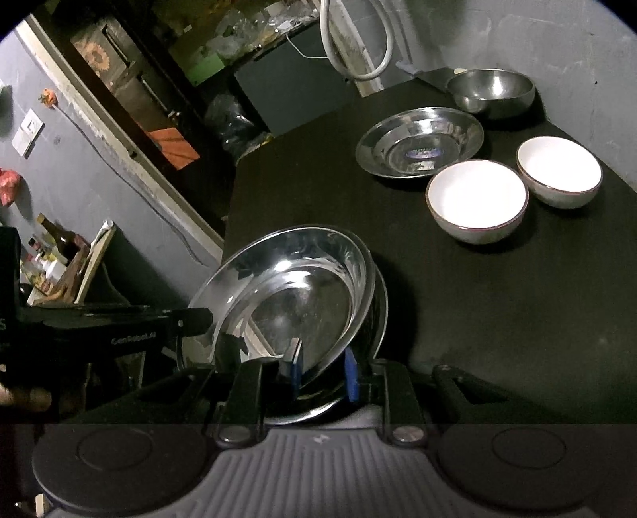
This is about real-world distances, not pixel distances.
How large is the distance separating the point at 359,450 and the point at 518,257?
206 millimetres

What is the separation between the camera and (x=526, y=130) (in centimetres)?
25.7

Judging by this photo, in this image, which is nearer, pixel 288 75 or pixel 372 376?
pixel 372 376

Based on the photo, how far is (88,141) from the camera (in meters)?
0.609

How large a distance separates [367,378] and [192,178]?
1.738m

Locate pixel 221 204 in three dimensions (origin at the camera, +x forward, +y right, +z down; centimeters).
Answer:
(166.1, -59.9, -43.4)

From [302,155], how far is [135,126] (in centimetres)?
72.8

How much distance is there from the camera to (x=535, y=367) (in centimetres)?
14.3

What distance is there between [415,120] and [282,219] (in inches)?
8.32

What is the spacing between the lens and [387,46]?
0.523 m

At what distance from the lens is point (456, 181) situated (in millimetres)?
220

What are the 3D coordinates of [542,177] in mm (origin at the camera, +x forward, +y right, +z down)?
(183, 182, -82)

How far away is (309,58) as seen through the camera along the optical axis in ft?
2.849

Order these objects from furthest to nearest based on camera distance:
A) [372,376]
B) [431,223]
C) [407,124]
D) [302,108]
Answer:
[302,108] > [407,124] > [431,223] > [372,376]

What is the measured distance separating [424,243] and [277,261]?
0.124m

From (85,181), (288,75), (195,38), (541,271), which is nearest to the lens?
(541,271)

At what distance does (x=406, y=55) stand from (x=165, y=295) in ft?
3.969

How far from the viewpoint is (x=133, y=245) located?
91.4 cm

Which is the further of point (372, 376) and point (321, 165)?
point (321, 165)

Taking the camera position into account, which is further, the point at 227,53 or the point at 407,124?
the point at 227,53

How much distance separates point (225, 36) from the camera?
1272 mm

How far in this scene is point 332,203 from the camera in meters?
0.326

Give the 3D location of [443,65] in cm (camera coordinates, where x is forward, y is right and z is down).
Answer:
(43.8, 24.1, -41.9)
